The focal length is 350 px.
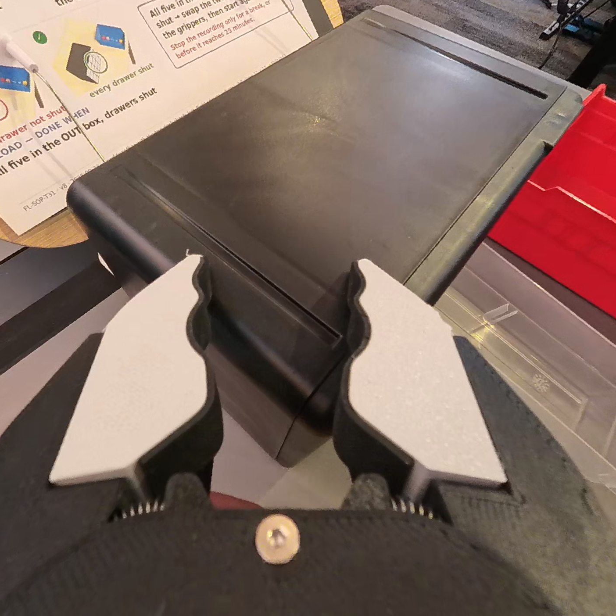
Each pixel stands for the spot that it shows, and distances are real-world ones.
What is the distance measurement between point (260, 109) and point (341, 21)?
203 mm

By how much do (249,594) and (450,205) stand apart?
16.7 cm

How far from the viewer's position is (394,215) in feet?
0.533

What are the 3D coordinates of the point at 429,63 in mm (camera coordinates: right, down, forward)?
(76, -156, 225)

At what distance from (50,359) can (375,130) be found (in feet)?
1.130

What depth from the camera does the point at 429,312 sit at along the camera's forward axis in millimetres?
102

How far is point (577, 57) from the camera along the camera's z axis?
6.940ft

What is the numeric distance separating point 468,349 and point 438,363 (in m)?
0.010

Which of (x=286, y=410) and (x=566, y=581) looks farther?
(x=286, y=410)

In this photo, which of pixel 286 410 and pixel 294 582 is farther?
pixel 286 410

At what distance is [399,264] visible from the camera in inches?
5.93

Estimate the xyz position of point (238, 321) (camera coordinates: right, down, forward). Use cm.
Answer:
(-2.7, 0.5, 13.1)

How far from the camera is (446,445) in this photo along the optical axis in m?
0.069

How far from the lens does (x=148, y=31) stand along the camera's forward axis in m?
0.214

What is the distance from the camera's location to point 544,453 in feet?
0.226

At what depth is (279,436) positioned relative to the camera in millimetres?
167

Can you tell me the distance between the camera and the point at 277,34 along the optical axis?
271 mm

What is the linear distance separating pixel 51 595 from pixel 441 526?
5.2 centimetres

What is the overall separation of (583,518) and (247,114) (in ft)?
0.663

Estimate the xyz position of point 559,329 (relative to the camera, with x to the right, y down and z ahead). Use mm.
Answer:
(227, 18, 344)
